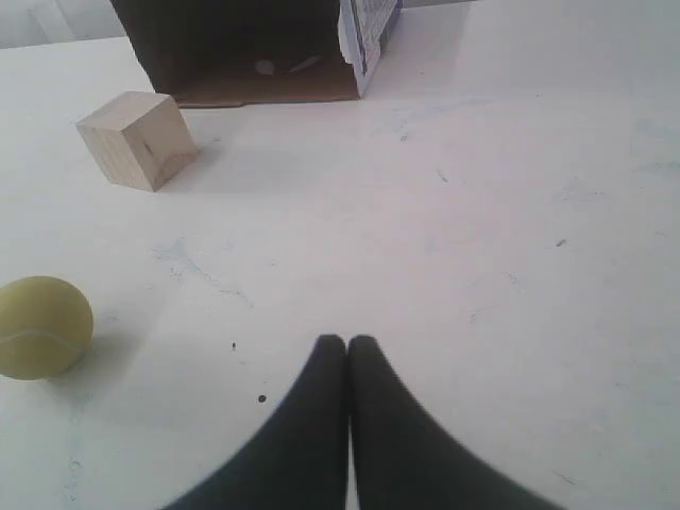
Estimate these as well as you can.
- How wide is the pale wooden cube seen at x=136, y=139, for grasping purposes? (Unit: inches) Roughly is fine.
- Roughly 3 inches.
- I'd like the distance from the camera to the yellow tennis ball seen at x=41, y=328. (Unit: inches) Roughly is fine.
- 11 inches or so.
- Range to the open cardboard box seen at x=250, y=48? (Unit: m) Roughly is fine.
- Roughly 0.67 metres.
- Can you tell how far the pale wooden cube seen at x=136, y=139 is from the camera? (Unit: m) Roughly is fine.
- Roughly 0.44 metres from the viewpoint.
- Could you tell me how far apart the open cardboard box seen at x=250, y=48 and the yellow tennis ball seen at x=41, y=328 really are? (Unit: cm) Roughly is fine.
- Straight line: 49 centimetres.
